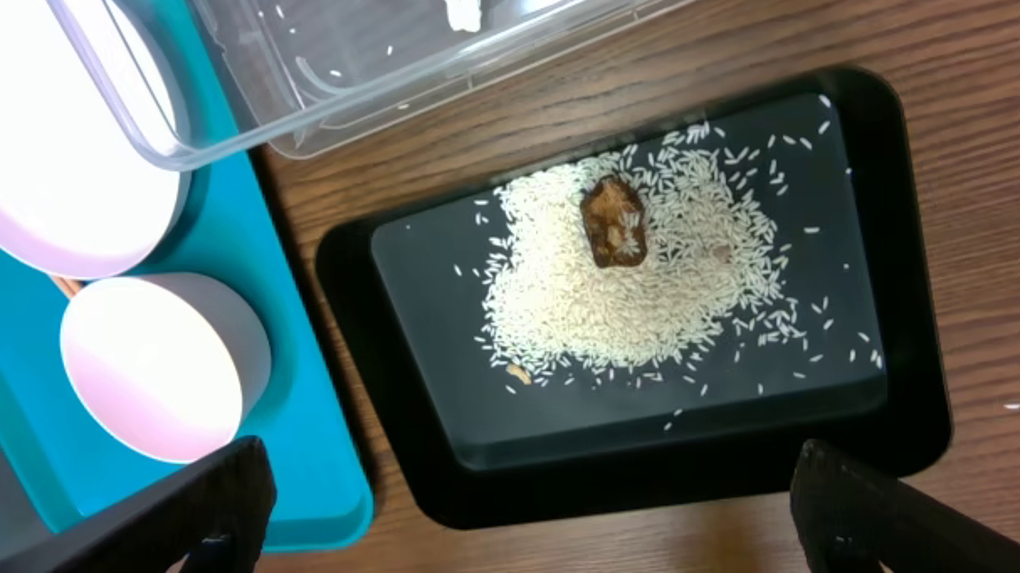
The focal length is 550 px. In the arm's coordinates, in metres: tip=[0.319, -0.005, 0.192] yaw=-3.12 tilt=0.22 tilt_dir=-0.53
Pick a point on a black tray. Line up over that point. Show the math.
Black tray: at (552, 452)
Going straight down, the gripper lands at: (601, 232)
Error right in the picture ≈ -0.025 m
Error up in the picture ≈ -0.144 m
Picture right, in the arm's axes = (cos(yaw), sin(yaw)) = (cos(-3.12), sin(-3.12)) = (-1.000, -0.022)
Picture up, in the arm's axes = (-sin(yaw), cos(yaw)) = (0.022, -1.000)
Move = error right × picture right + error up × picture up = -0.025 × (-1.000, -0.022) + (-0.144) × (0.022, -1.000) = (0.022, 0.145) m
Goal = tip + move = (0.319, -0.005) + (0.022, 0.145) = (0.341, 0.140) m
Distance to move = √(0.022² + 0.145²) = 0.147 m
Already lined up (within 0.02 m)? 0.147 ≥ 0.02, so no
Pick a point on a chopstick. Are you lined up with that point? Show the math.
Chopstick: at (61, 281)
Going straight down, the gripper lands at: (601, 232)
Error right in the picture ≈ -0.356 m
Error up in the picture ≈ -0.057 m
Picture right, in the arm's axes = (cos(yaw), sin(yaw)) = (cos(-3.12), sin(-3.12)) = (-1.000, -0.022)
Picture up, in the arm's axes = (-sin(yaw), cos(yaw)) = (0.022, -1.000)
Move = error right × picture right + error up × picture up = -0.356 × (-1.000, -0.022) + (-0.057) × (0.022, -1.000) = (0.355, 0.065) m
Goal = tip + move = (0.319, -0.005) + (0.355, 0.065) = (0.674, 0.060) m
Distance to move = √(0.355² + 0.065²) = 0.361 m
Lined up (within 0.02 m)? 0.361 ≥ 0.02, so no
